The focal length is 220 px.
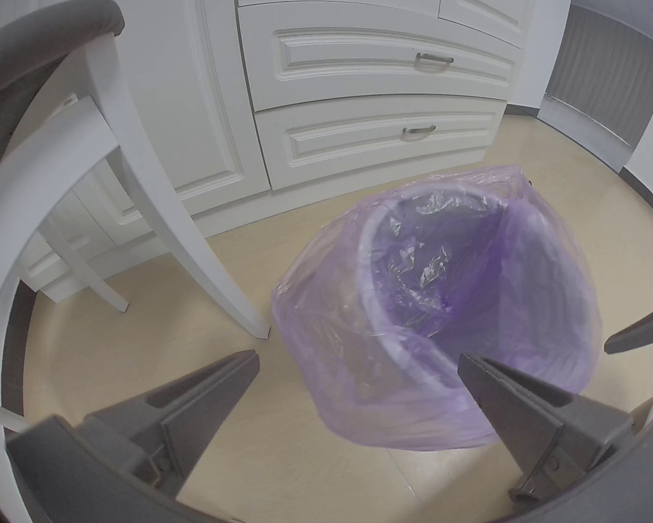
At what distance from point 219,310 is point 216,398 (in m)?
0.40

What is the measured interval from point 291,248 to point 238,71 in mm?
361

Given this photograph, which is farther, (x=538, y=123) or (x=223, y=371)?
(x=538, y=123)

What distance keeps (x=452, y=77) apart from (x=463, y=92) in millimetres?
69

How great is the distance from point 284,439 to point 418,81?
0.73 metres

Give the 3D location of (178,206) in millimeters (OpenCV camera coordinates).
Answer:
(-123, -43, 163)

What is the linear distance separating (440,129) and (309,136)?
1.256 feet

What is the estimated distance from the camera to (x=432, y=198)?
0.21 meters

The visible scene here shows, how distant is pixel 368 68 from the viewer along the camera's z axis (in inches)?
13.09

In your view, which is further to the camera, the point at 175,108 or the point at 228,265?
the point at 228,265

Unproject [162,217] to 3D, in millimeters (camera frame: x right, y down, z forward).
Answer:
(-128, -32, 150)

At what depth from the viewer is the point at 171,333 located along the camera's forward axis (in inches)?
15.39

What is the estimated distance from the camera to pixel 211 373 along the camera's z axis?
0.234 feet

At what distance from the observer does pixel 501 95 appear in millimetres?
441

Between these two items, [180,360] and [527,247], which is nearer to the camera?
[527,247]

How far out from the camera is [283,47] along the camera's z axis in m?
0.27

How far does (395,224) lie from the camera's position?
0.20 meters

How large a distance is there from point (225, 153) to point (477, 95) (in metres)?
0.67

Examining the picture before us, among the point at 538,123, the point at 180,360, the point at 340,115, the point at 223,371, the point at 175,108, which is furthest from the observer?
the point at 538,123

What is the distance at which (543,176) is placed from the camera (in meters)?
0.64

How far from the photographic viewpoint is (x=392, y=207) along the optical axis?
194 millimetres

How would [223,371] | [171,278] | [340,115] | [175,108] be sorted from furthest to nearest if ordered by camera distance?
[171,278] → [340,115] → [175,108] → [223,371]

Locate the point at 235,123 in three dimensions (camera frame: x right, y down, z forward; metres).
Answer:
(-0.171, -0.246, 0.347)
